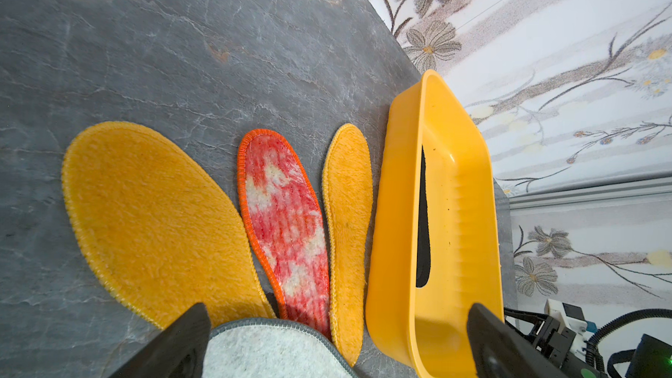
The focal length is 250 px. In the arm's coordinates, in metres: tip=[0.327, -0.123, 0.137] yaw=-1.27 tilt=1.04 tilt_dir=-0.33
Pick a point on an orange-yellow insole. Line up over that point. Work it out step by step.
Orange-yellow insole: at (155, 221)
Where the gripper would land: (223, 292)
Offset right in the picture ≈ -0.045 m
Offset up in the picture ≈ 0.041 m
Picture right, in the arm's axes = (cos(yaw), sin(yaw)) = (cos(-1.27), sin(-1.27)) = (0.296, -0.955)
Picture up, in the arm's axes = (-sin(yaw), cos(yaw)) = (0.955, 0.296)
Move = offset right × picture right + offset up × picture up = -0.045 × (0.296, -0.955) + 0.041 × (0.955, 0.296) = (0.026, 0.055) m
New position = tip + move = (0.327, -0.123) + (0.026, 0.055) = (0.353, -0.068) m
Distance to move = √(0.026² + 0.055²) = 0.061 m
Lined up before moving (within 0.02 m)? 0.061 ≥ 0.02, so no
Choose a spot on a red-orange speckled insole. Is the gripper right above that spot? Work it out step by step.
Red-orange speckled insole: at (278, 199)
Where the gripper would land: (223, 292)
Offset right in the picture ≈ 0.038 m
Offset up in the picture ≈ 0.066 m
Picture right, in the arm's axes = (cos(yaw), sin(yaw)) = (cos(-1.27), sin(-1.27)) = (0.296, -0.955)
Picture up, in the arm's axes = (-sin(yaw), cos(yaw)) = (0.955, 0.296)
Move = offset right × picture right + offset up × picture up = 0.038 × (0.296, -0.955) + 0.066 × (0.955, 0.296) = (0.074, -0.017) m
New position = tip + move = (0.327, -0.123) + (0.074, -0.017) = (0.401, -0.140) m
Distance to move = √(0.074² + (-0.017)²) = 0.076 m
Lined up (within 0.02 m)? 0.076 ≥ 0.02, so no
